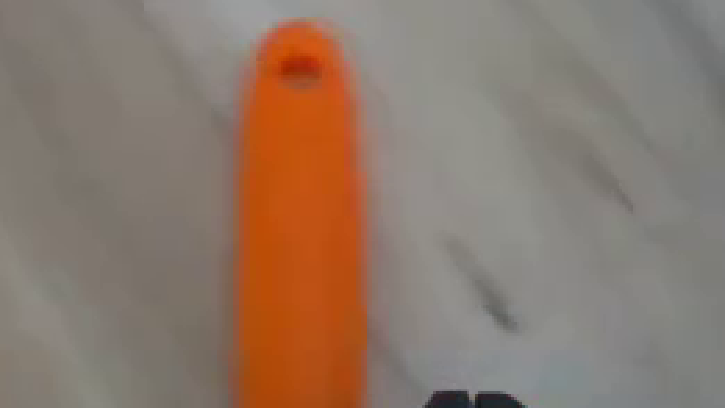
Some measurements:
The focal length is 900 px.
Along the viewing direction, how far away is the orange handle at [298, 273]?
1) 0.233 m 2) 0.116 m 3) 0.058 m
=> 2)
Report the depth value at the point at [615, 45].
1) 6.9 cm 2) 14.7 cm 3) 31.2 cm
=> 2)
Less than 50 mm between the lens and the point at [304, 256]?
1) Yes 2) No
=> 2)
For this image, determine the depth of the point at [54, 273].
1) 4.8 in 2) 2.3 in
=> 1)
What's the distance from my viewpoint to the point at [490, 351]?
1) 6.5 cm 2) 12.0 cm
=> 2)
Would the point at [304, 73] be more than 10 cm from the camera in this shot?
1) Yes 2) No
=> 1)
